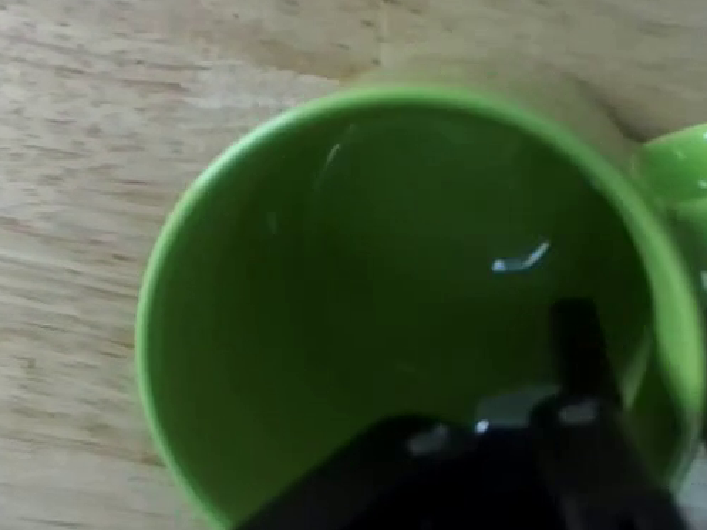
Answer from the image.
> Which is the more faraway one, point x=37, y=165 or point x=455, y=128? Return JSON.
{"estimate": "point x=37, y=165"}
> I'd like the distance from the camera to point x=40, y=3. [inches] Return JSON.
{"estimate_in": 9.9}
> What is the depth value of point x=165, y=12 (inches)? Return JSON.
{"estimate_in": 9.7}
> What's the as-the-crow-flies distance from point x=455, y=128 to point x=40, y=3 (inches)? Return JSON.
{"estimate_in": 4.1}
> How far away does point x=544, y=198 sit from the point where this was shot (inches)? Return JSON.
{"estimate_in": 8.8}
> What depth would a depth sensor at the camera report for point x=306, y=76 (inches)? Return JSON.
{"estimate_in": 9.6}
> Let me know the depth of point x=265, y=83. [inches] Return JSON.
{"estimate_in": 9.7}
